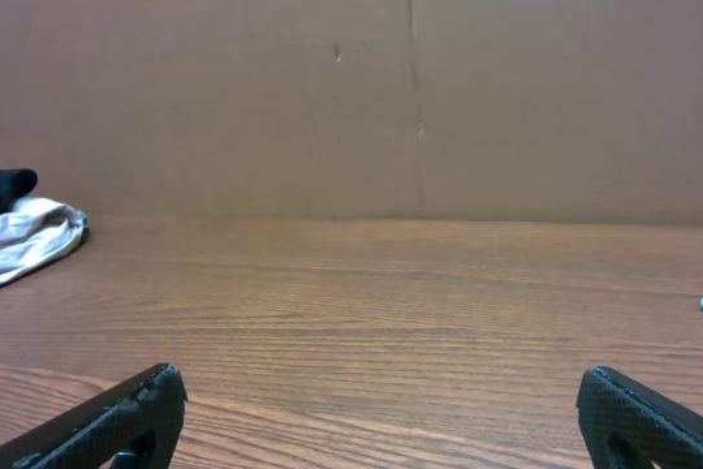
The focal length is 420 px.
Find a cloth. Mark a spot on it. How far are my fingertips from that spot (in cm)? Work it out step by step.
Where the fingertips would meet: pixel (379, 388), depth ≈ 9.5 cm
Cloth: pixel (17, 240), depth ≈ 59.1 cm
Forward = object depth - fingertip depth = 59.1 - 9.5 = 49.6 cm
Right of the fingertips ≈ -51.2 cm
Down from the fingertips ≈ -2.4 cm
Straight-line distance = sqrt(forward^2 + right^2 + down^2) = sqrt(49.6^2 + (-51.2)^2 + (-2.4)^2) = 71.3 cm
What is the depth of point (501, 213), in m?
0.621
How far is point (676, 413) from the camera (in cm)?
6.8
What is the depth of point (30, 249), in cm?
59.6
